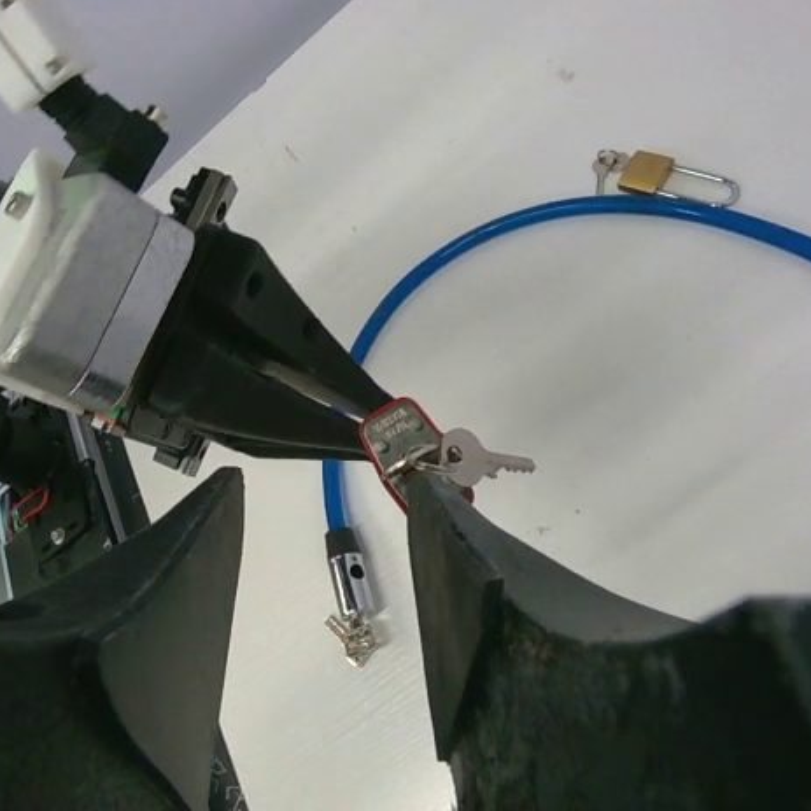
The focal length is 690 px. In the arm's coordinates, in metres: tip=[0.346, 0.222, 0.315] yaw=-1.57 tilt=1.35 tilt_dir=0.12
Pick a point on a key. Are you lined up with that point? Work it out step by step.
Key: at (465, 456)
Going straight down, the gripper lands at: (589, 632)
Gap right in the image ~ 0.021 m, ignoring height (the point only appears left of the landing spot because of the viewpoint)
Gap up in the image ~ 0.012 m
Image right, in the arm's axes = (cos(yaw), sin(yaw)) = (cos(-1.57), sin(-1.57)) = (0.001, -1.000)
Image up, in the arm's axes = (-sin(yaw), cos(yaw)) = (1.000, 0.001)
Move = gap right * image right + gap up * image up = 0.021 * (0.001, -1.000) + 0.012 * (1.000, 0.001) = (0.012, -0.021) m
Goal = tip + move = (0.346, 0.222) + (0.012, -0.021) = (0.358, 0.201) m
Length of the move = sqrt(0.012**2 + (-0.021)**2) = 0.024 m
Lined up (within 0.02 m)? 0.024 >= 0.02, so no
